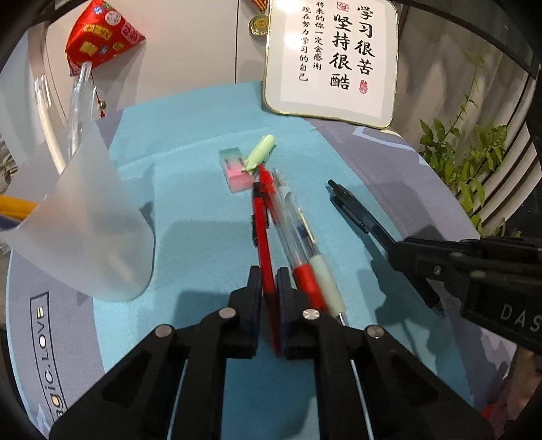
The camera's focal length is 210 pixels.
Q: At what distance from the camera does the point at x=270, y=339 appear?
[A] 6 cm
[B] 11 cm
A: B
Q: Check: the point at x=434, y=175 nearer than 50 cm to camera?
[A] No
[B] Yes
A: B
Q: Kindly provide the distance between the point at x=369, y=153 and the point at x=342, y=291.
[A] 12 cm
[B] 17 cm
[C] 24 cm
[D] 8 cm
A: B
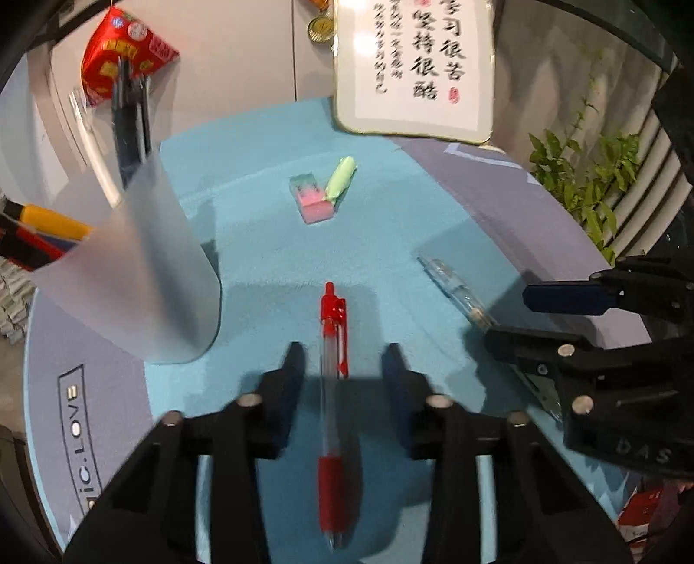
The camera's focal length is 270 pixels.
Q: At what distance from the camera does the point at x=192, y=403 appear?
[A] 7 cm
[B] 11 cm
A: B
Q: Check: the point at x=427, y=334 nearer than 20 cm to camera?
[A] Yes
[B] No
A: A
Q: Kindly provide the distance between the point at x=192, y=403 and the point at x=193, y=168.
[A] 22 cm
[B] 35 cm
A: A
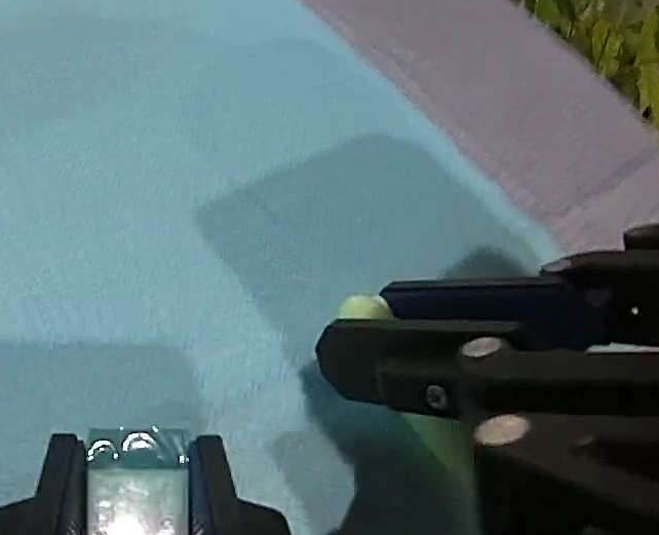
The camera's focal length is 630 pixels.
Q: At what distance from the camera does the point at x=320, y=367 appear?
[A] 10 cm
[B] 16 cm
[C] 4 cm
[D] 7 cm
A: B
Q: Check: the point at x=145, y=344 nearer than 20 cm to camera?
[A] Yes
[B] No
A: A
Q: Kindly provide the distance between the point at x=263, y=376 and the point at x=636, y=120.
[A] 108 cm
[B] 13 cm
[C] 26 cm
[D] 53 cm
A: C
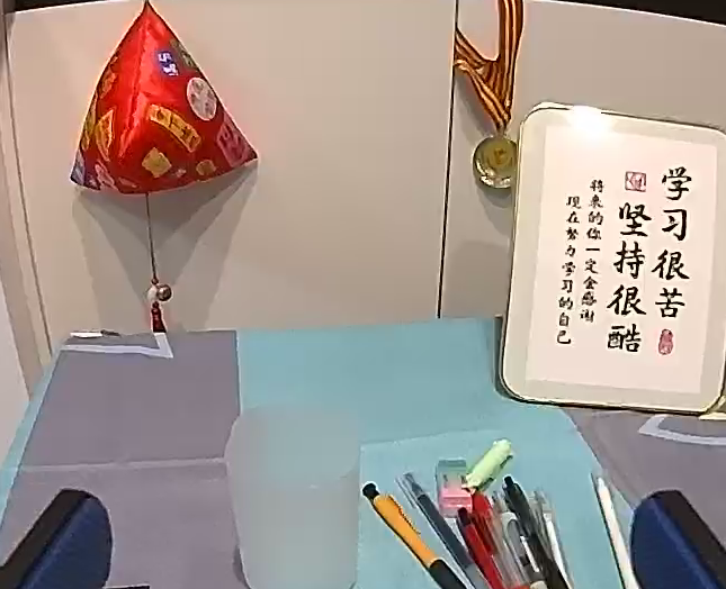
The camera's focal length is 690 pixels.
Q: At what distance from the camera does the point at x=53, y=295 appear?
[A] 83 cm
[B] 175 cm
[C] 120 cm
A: A
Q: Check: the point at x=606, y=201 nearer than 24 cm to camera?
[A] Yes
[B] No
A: B
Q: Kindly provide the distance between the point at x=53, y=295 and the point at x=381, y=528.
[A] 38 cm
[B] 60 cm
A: B
